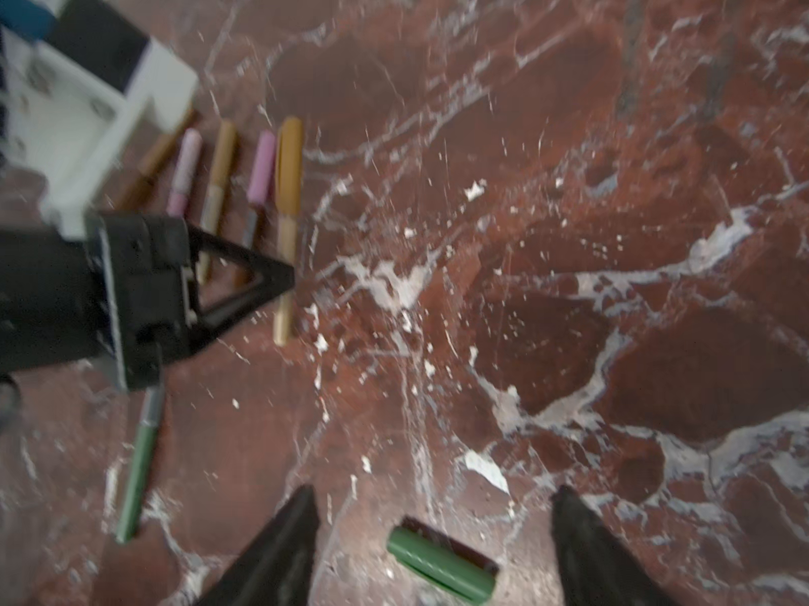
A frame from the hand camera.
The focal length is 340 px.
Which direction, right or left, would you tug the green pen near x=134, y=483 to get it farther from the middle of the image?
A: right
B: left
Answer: B
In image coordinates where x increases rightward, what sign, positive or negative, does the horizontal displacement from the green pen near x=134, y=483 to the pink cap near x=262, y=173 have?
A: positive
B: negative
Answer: A
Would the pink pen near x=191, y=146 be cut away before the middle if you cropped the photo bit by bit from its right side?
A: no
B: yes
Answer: A
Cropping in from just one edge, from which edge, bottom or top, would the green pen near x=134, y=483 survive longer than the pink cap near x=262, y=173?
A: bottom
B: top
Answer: B
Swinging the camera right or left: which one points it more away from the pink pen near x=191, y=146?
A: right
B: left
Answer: A
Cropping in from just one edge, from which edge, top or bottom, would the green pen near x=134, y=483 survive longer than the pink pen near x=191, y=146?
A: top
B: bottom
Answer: A
